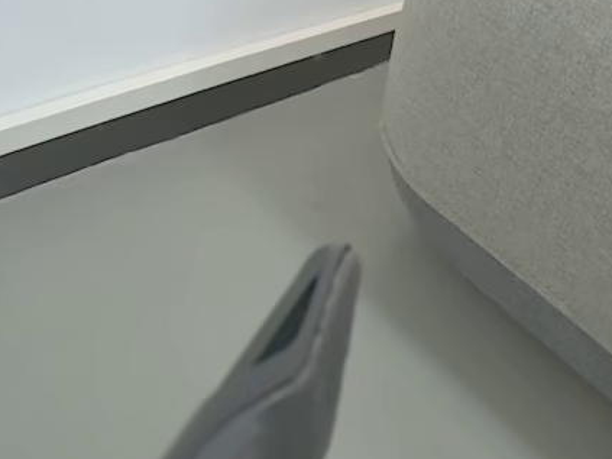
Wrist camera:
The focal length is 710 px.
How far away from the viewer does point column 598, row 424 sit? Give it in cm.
44.8 cm.

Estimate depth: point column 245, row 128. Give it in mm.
Point column 245, row 128 sits about 714 mm away.

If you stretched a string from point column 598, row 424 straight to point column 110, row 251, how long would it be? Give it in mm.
It comes to 386 mm.

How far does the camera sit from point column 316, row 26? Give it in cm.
Close to 71.0 cm.

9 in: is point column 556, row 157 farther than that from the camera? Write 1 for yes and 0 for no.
1

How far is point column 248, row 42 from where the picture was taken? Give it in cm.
I'd say 67.0 cm.

